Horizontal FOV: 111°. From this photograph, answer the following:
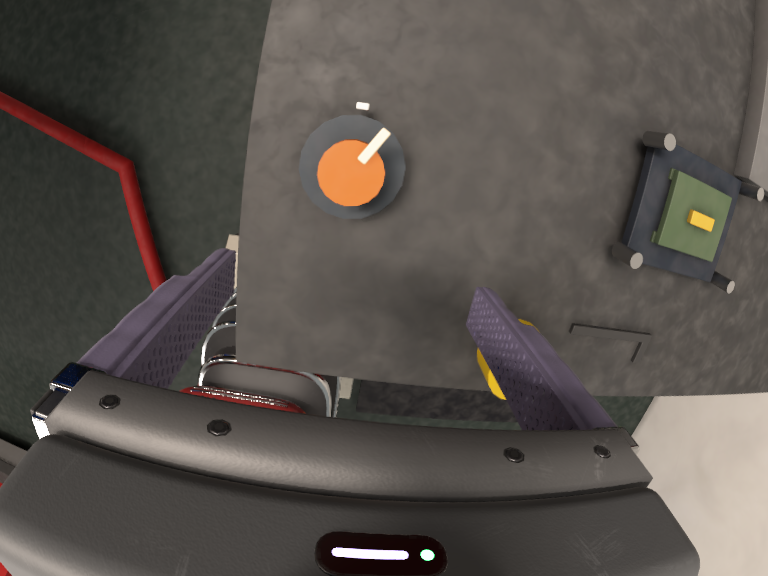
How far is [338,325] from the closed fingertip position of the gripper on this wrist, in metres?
0.335

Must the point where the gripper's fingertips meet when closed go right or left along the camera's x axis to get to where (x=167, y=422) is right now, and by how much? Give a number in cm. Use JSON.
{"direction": "left", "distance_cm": 2.5}

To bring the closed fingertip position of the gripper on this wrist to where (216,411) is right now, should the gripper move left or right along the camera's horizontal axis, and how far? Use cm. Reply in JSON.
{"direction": "left", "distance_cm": 1.7}

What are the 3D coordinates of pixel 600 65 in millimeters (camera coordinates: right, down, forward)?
(285, -293, 412)

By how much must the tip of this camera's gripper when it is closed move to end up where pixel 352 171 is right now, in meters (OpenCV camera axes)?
(-0.015, -0.114, 0.165)

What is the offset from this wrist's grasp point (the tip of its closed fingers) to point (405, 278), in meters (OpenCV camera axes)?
(0.043, -0.013, 0.307)

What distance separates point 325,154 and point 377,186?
60 mm

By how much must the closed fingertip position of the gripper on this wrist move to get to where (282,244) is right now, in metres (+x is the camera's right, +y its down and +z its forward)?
(-0.112, -0.055, 0.278)

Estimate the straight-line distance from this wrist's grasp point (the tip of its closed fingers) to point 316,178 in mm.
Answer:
261

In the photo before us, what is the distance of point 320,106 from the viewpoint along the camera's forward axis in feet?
1.388

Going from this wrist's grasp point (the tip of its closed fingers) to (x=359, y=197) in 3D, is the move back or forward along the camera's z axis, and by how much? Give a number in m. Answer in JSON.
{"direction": "forward", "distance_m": 0.176}

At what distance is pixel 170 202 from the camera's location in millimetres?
1309

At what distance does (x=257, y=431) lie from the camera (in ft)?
0.224

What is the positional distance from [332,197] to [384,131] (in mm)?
82

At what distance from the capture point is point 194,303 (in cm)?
14.2

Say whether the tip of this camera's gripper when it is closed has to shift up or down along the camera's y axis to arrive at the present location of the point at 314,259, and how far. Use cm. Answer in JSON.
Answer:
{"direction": "up", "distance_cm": 3.7}

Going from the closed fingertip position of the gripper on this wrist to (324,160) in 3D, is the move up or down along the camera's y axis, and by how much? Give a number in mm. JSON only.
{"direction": "up", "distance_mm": 124}

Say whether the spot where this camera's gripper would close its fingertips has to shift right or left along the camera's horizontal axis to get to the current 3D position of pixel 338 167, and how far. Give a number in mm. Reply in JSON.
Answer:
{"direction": "left", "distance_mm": 29}

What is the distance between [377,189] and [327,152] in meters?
0.061

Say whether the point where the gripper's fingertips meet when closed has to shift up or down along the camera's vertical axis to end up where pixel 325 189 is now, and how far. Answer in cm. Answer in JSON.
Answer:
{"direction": "up", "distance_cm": 9.7}
